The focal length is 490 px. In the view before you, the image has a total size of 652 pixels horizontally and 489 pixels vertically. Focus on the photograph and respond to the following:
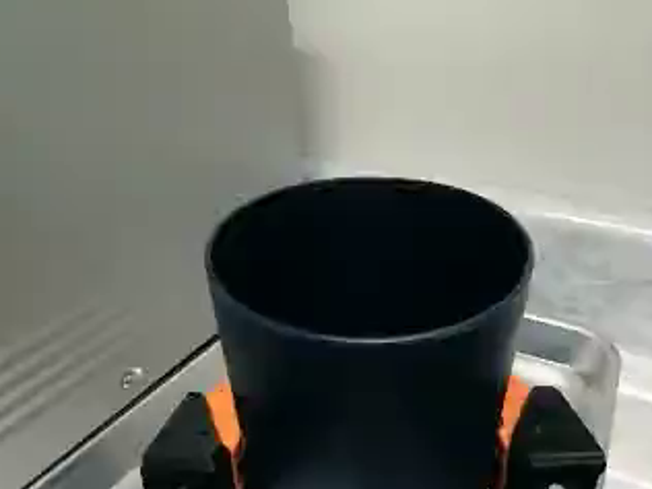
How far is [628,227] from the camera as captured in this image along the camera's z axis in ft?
1.008

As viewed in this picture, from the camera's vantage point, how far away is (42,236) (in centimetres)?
22.0

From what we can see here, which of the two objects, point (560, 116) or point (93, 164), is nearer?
point (93, 164)

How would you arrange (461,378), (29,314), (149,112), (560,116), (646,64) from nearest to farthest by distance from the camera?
(461,378), (29,314), (149,112), (646,64), (560,116)

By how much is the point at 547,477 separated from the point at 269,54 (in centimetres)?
28.4

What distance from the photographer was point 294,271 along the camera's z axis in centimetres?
15.5

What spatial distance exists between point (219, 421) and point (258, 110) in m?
0.231

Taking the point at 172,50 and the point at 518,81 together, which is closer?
the point at 172,50

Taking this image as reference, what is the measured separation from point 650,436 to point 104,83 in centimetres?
34.1

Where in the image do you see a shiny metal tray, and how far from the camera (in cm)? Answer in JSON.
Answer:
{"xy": [593, 364], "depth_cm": 29.8}

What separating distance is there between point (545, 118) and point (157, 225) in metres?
0.255

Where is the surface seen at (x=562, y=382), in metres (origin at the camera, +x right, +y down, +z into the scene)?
(0.152, 0.089, 0.302)

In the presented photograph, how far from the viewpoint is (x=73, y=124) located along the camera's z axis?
22.2cm

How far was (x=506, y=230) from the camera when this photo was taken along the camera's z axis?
12.5cm

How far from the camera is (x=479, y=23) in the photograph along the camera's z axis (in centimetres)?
32.9

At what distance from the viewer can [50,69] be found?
8.25 inches

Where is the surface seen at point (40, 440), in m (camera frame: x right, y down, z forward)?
(-0.132, 0.092, 0.235)

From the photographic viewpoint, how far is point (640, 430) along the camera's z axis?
0.889 feet
